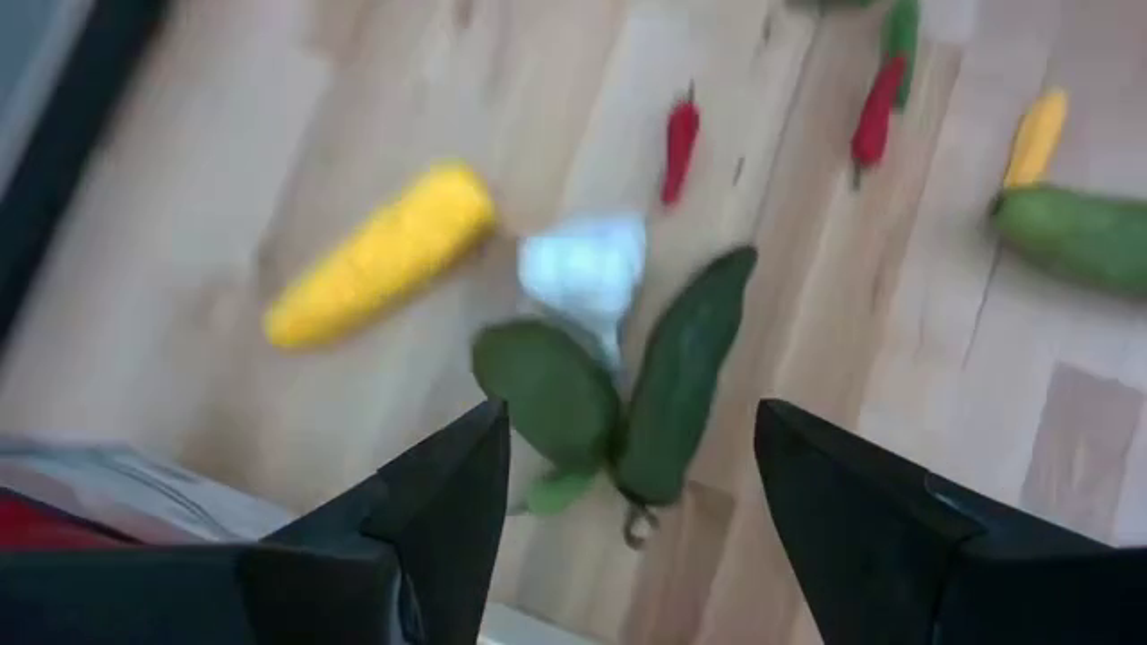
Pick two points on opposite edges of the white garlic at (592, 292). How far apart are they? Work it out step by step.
True size ≈ 4.7 cm
Edge pixels: (524, 292), (635, 292)
Size in pixels = 635 - 524 = 111 px
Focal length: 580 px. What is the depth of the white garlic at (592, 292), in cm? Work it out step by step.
Distance from the camera = focal length * true size / size in pixels = 580 * 4.7 / 111 = 24.6 cm
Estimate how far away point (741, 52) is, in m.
0.301
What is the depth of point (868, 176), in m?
0.296
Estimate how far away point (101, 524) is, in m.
0.185
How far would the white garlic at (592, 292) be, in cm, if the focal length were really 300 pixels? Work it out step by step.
Distance from the camera = focal length * true size / size in pixels = 300 * 4.7 / 111 = 12.7 cm
